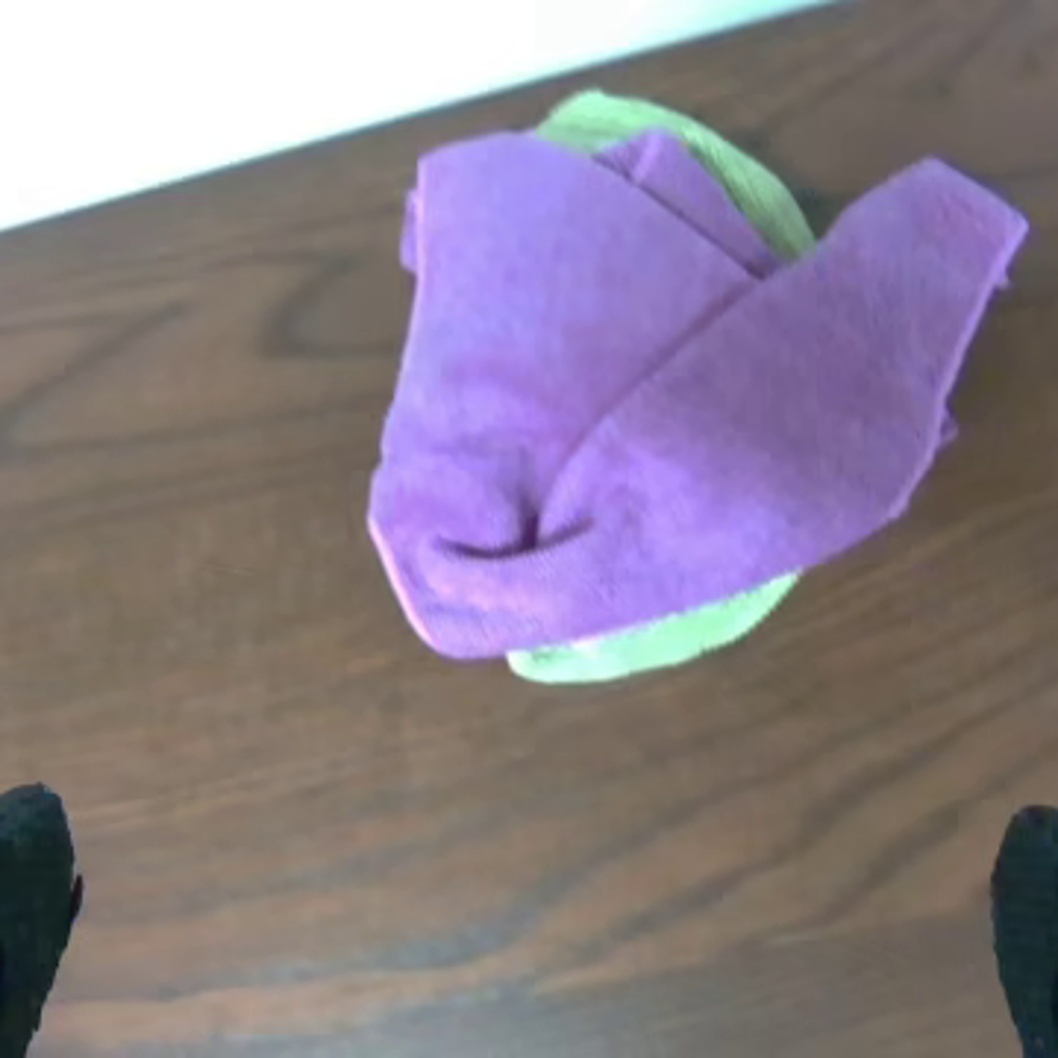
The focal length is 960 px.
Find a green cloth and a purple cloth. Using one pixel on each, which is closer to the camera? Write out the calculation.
Green cloth: at (598, 119), depth ≈ 37.8 cm
Purple cloth: at (668, 415), depth ≈ 28.6 cm
Comparison: 28.6 < 37.8
Closer: purple cloth
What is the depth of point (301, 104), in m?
0.413
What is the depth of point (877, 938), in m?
0.289
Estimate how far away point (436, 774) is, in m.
0.325
